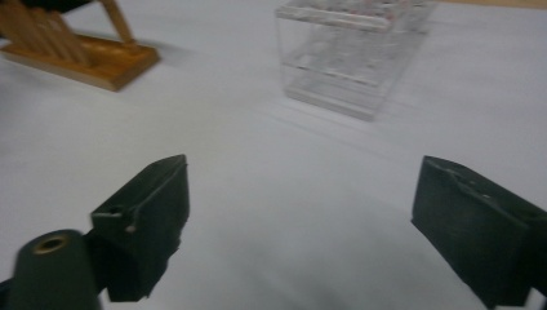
the wooden rack @ (83, 54) distance from lens: 29 centimetres
measured depth of the spot at pixel (428, 78): 24 centimetres
the spot at pixel (124, 182) z distance from camera: 20 centimetres
distance from camera to the spot at pixel (199, 269): 15 centimetres
larger camera distance the spot at pixel (533, 120) or the spot at pixel (373, 66): the spot at pixel (373, 66)
the spot at pixel (90, 100) camera range: 29 centimetres
the spot at pixel (94, 41) depth estimate: 34 centimetres
